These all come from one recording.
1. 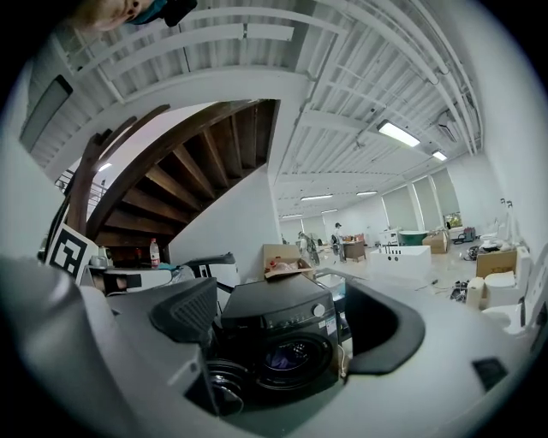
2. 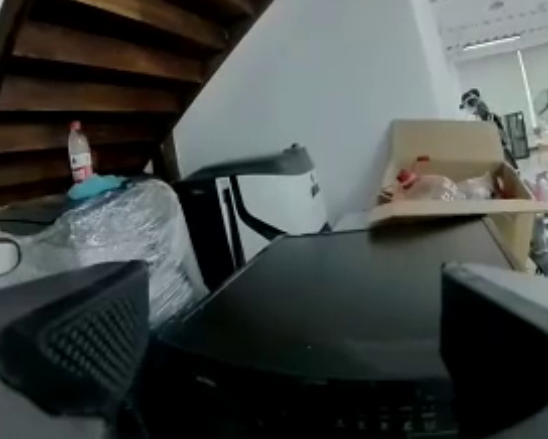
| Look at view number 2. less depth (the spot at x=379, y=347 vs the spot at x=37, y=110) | spot at x=379, y=347 |
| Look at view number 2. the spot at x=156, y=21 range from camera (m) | 1.11 |
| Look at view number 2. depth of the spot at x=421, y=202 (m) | 0.85 |
